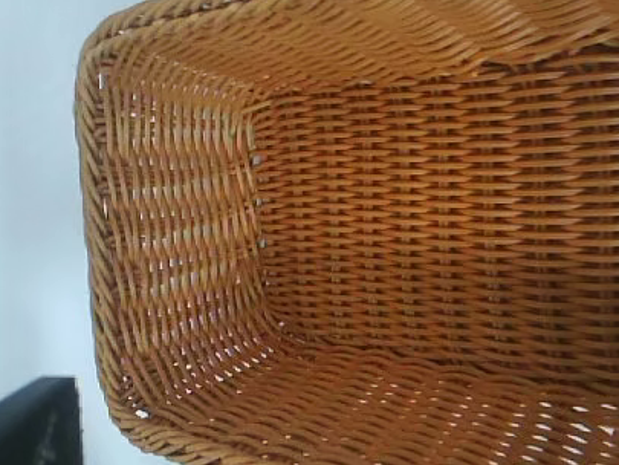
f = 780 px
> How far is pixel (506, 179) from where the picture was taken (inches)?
About 11.4 inches from the camera.
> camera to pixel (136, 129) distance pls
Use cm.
Its depth is about 36.4 centimeters.
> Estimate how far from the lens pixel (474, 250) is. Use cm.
30.3 centimeters, roughly.
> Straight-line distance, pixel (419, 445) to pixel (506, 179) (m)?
About 0.105 meters apart.
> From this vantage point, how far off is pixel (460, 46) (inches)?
It's roughly 10.8 inches from the lens.
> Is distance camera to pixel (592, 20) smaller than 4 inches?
No
